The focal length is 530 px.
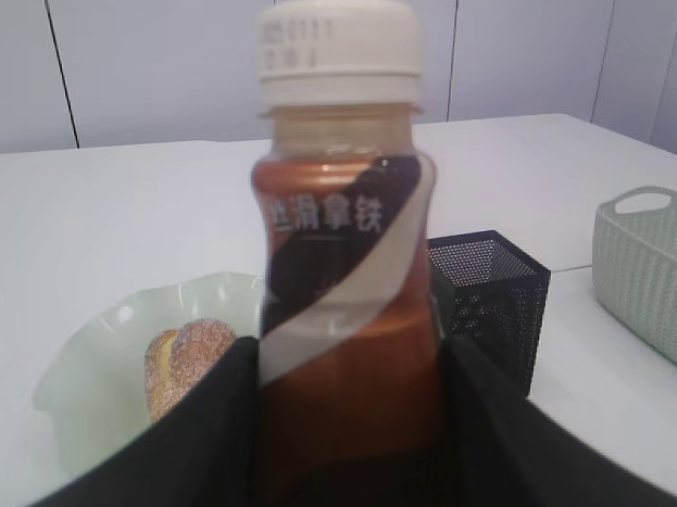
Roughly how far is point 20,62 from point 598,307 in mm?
948

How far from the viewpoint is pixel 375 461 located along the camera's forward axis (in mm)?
96

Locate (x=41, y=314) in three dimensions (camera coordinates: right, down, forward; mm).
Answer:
(-275, 56, 506)

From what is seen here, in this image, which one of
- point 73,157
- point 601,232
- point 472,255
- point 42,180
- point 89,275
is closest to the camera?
point 472,255

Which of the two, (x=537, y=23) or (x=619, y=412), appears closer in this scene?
(x=619, y=412)

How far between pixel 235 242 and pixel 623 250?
1.343 ft

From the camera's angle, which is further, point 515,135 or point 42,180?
point 515,135

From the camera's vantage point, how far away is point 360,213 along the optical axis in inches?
3.58

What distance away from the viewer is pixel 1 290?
0.545 meters

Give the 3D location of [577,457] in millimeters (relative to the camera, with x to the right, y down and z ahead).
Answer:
(33, 28, 75)

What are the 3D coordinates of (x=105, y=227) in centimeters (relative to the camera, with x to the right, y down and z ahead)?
(-29.2, -3.3, 67.7)

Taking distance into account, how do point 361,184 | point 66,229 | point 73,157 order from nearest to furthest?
point 361,184 < point 66,229 < point 73,157

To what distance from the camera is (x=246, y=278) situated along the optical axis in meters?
0.463

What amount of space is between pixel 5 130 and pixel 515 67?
0.987 metres

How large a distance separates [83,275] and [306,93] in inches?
21.74

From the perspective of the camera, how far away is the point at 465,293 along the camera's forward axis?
0.355m

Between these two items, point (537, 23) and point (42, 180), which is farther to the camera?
point (537, 23)

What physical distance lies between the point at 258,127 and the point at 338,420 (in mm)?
981

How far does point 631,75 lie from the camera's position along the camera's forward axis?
1.081 metres

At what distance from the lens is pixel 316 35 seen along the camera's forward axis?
0.088m

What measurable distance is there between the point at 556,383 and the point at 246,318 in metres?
0.253

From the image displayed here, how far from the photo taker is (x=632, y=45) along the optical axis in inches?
41.88

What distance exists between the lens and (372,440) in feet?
0.315
